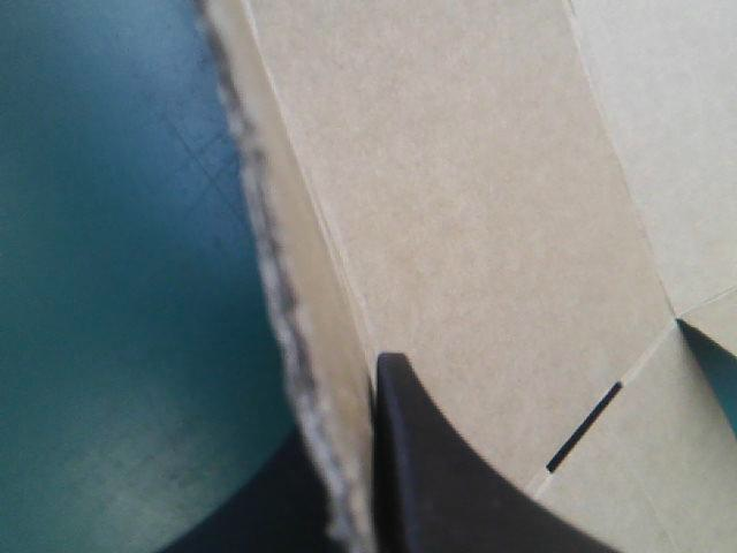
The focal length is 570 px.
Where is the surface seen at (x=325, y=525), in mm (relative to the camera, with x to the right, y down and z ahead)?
(-4, 30, 62)

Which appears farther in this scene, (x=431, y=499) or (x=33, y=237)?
(x=33, y=237)

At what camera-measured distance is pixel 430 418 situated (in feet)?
0.293

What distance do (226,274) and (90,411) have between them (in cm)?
7.8

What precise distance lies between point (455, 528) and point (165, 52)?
9.11 inches

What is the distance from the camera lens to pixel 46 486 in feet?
0.775

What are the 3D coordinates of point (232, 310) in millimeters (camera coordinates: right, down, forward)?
(-57, 27, 246)

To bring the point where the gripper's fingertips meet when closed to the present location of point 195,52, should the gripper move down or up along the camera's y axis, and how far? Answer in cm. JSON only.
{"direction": "up", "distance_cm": 11.5}

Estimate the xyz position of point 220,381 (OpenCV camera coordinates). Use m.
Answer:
(-0.061, 0.057, 0.244)

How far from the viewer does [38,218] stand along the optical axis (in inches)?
9.25

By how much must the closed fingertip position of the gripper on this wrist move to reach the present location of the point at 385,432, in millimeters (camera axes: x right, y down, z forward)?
(2, -1, -26)

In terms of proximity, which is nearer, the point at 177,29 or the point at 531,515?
the point at 531,515

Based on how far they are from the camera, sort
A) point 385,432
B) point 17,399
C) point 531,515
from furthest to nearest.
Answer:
point 17,399 > point 385,432 > point 531,515

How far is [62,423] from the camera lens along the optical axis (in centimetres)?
23.7

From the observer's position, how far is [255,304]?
24.7 cm

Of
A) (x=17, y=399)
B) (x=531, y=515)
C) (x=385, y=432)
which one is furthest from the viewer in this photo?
(x=17, y=399)

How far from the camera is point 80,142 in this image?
0.237m

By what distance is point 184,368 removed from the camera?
24.2 centimetres

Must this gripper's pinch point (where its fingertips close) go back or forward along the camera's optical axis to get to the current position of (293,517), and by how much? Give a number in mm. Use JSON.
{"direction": "back", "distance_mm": 55}

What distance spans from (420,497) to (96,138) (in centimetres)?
22.0

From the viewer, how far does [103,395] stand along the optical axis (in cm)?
23.8

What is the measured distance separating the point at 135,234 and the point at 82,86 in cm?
6.4

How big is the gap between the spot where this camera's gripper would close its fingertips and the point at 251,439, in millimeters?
144

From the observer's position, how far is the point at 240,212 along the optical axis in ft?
0.809

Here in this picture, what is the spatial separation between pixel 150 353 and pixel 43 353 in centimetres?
4.2

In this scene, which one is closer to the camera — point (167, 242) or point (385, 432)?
point (385, 432)
